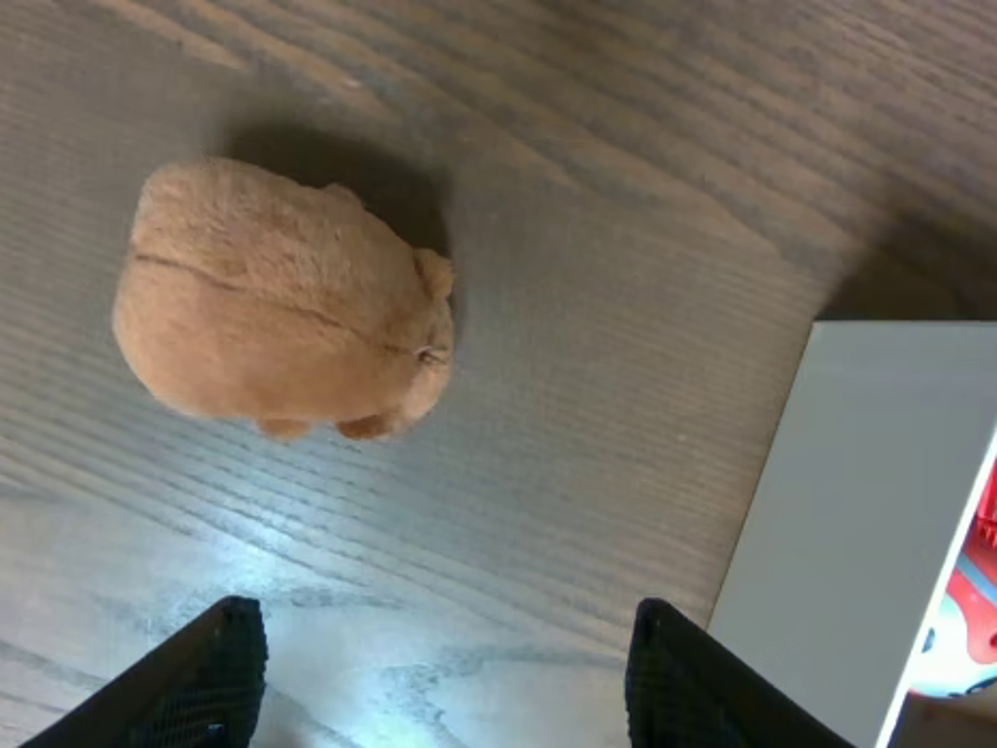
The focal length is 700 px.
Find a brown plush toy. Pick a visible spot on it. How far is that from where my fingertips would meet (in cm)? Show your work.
Where the fingertips would meet: at (427, 635), depth ≈ 9.5 cm
Brown plush toy: at (284, 325), depth ≈ 18.7 cm
Forward = object depth - fingertip depth = 18.7 - 9.5 = 9.2 cm
Right of the fingertips ≈ -3.9 cm
Down from the fingertips ≈ -5.0 cm
Distance = sqrt(forward^2 + right^2 + down^2) = sqrt(9.2^2 + (-3.9)^2 + (-5.0)^2) = 11.2 cm
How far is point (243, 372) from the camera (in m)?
0.194
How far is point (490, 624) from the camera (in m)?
0.293
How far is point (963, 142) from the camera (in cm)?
28.3
